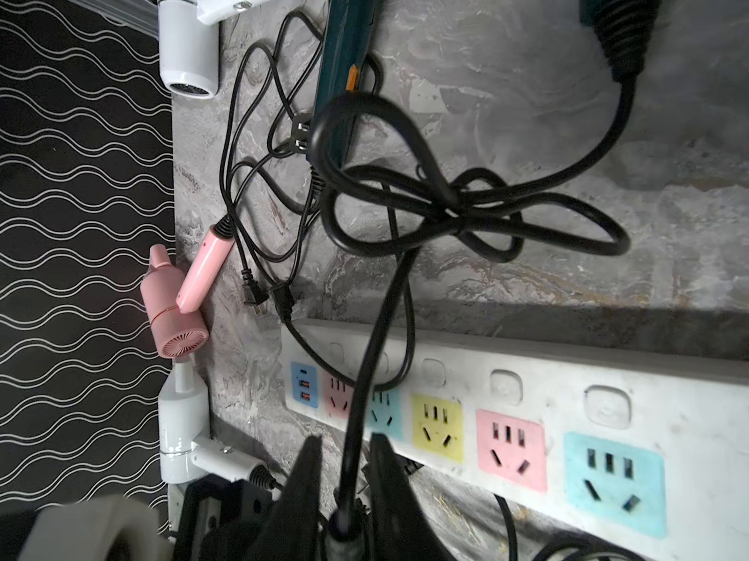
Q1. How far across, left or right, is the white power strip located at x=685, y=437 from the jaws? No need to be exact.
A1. Right 129 mm

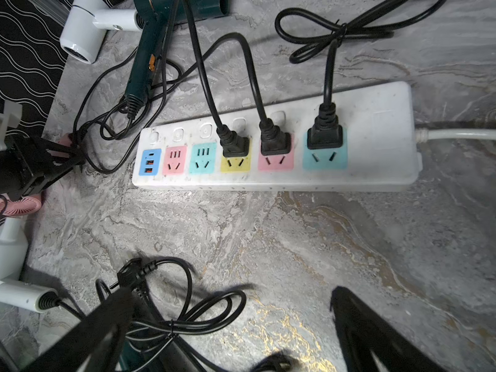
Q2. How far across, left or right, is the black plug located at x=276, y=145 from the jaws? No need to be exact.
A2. Right 32 mm

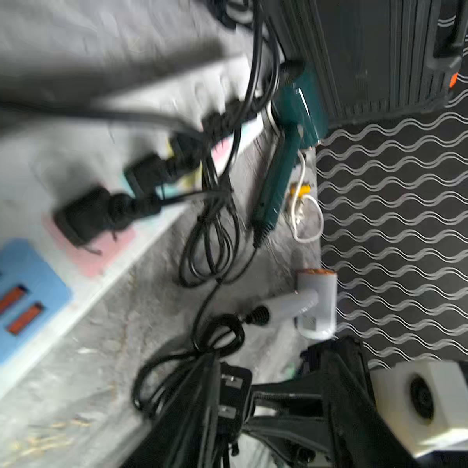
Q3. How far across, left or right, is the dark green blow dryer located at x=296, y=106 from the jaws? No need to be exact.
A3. Right 35 mm

